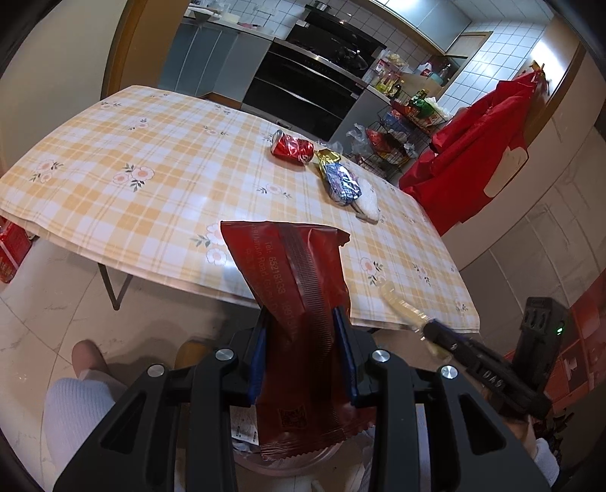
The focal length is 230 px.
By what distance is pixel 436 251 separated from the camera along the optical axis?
0.662 metres

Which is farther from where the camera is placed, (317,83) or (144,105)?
(317,83)

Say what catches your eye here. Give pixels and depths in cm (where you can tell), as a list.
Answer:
- red garment [477,159]: 65.5 cm
- black oven [303,87]: 165.5 cm
- dark red snack wrapper [295,280]: 10.7 cm
- blue foil wrapper [341,184]: 50.6 cm
- brown bin [295,464]
- yellow checked cloth [152,159]: 31.3 cm

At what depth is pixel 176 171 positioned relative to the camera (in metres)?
0.326

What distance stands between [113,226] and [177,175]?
0.143m

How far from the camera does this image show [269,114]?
6.139 feet

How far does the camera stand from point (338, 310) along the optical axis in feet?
0.368

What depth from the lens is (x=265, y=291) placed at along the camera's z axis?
10.3 cm

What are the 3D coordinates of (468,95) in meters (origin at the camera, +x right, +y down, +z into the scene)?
(1.128, -1.054, 0.989)

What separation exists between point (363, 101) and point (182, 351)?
2.120 meters

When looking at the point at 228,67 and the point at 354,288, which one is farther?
the point at 228,67

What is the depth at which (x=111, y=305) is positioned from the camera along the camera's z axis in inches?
20.87

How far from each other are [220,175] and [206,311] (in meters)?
0.500

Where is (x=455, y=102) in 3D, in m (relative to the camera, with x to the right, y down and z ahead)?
(1.082, -1.043, 1.110)

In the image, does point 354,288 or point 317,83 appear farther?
point 317,83

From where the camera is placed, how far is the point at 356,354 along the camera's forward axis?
0.265ft

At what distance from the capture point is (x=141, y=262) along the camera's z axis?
21.8cm
